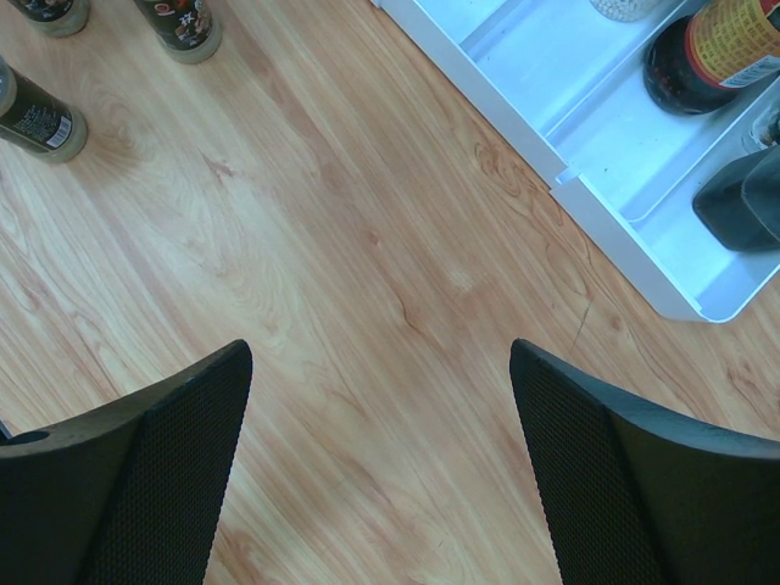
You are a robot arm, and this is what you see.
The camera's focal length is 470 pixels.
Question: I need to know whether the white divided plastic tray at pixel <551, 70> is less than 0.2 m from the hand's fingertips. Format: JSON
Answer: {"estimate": false}

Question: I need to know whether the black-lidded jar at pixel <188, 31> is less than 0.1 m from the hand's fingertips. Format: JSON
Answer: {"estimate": false}

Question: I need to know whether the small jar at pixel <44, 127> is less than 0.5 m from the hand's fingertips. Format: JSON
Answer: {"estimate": true}

